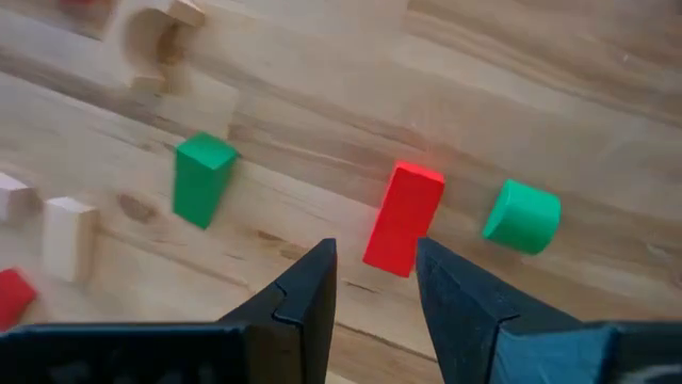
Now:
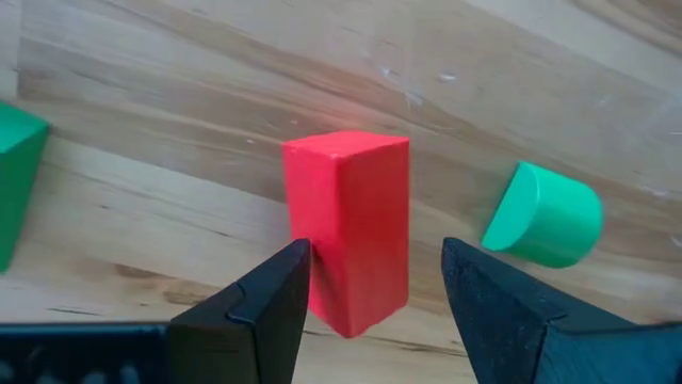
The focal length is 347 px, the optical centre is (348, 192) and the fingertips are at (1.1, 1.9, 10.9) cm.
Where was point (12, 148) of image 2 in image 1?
[219, 166]
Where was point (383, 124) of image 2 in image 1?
[418, 156]
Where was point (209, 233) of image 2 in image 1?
[310, 216]
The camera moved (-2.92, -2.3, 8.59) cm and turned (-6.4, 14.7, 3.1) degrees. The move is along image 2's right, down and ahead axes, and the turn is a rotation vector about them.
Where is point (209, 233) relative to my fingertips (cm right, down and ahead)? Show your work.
Match in image 1: (310, 216)
Lens distortion: small
With the camera's turn undone = (310, 216) rotated by (6.4, -14.7, -3.1) degrees = (216, 182)
Shift in y = 182 - 233 = -51 px
Pixels from centre = 182 - 192 = -10 px
Depth = (focal length · move down - pixels from centre · move ahead) / shift = (347 · (-2.3) - (-10) · 8.59) / (-51) = (-798.1 - (-85.9)) / (-51) = -712.2 / (-51) = 14.0 cm
Right of the camera = (x - centre x) · depth / focal length = (209 - 348) · 14.0 / 347 = -5.6 cm
Down from the camera = (y - centre y) · depth / focal length = (233 - 192) · 14.0 / 347 = 1.7 cm
From the fingertips = (right, down, depth) - fingertips = (-5.6, 1.7, 14.0) - (1.1, 1.9, 10.9) = (-6.7, -0.2, 3.1) cm
Between the fingers? no
